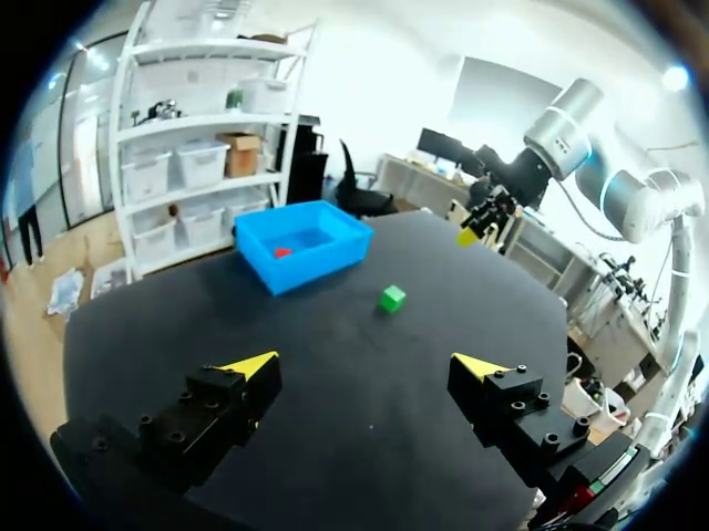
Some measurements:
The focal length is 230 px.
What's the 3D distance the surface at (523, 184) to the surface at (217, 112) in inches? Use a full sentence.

The segment joining the surface at (523, 184) and the surface at (217, 112) has a length of 70.2 inches.

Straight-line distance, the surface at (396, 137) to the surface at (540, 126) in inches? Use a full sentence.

The real-world distance between the surface at (396, 137) and the surface at (540, 126) is approximately 113.5 inches.

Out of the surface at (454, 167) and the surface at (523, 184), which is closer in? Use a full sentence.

Comparing the surface at (454, 167) and the surface at (523, 184), the smaller distance from the camera belongs to the surface at (523, 184).

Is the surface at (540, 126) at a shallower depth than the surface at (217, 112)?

Yes

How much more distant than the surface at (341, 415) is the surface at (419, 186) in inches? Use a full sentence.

The front-to-back separation from the surface at (341, 415) back to the surface at (419, 186) is 116.3 inches.

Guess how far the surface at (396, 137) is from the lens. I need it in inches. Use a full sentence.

The range from the camera to the surface at (396, 137) is 104.9 inches.

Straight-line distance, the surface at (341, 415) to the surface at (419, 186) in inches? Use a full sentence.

The surface at (419, 186) lies at a distance from the surface at (341, 415) of about 132.7 inches.

